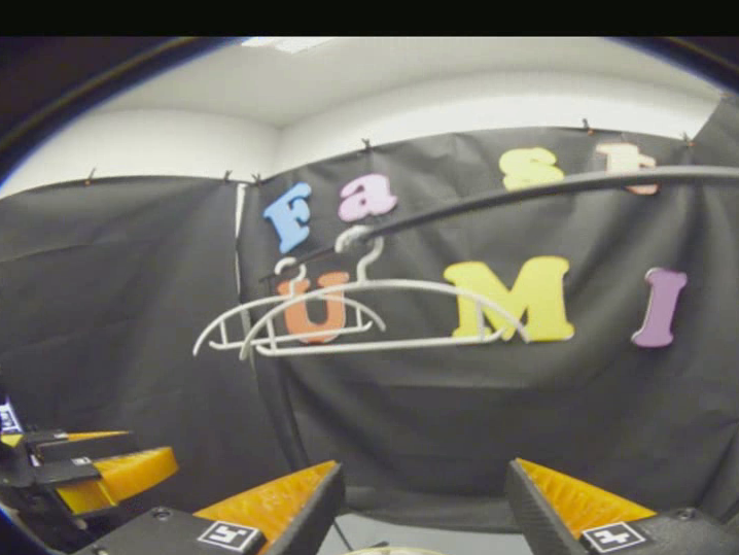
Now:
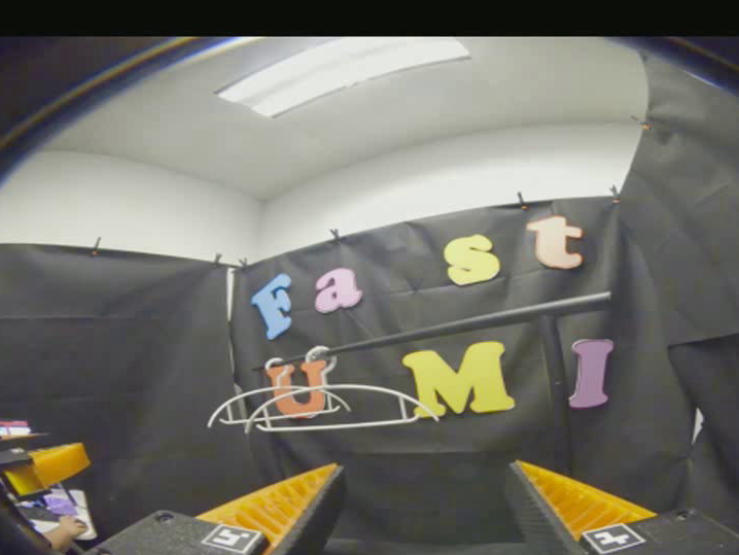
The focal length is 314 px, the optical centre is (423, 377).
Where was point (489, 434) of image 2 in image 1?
[539, 367]
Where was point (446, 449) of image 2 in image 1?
[487, 383]
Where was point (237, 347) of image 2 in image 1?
[244, 264]
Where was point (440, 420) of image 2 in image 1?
[483, 348]
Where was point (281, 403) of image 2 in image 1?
[291, 317]
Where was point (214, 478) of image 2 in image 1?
[211, 420]
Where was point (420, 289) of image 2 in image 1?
[468, 197]
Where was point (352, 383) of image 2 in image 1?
[381, 300]
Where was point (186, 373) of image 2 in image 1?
[180, 298]
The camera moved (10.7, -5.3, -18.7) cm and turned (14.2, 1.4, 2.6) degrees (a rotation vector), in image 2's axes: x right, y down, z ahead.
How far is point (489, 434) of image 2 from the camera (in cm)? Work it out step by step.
Same point in image 1: (539, 367)
Lens distortion: too large to triangulate
Depth ≈ 103.9 cm
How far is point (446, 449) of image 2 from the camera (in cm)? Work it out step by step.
Same point in image 1: (487, 383)
Lens distortion: too large to triangulate
Depth ≈ 109.9 cm
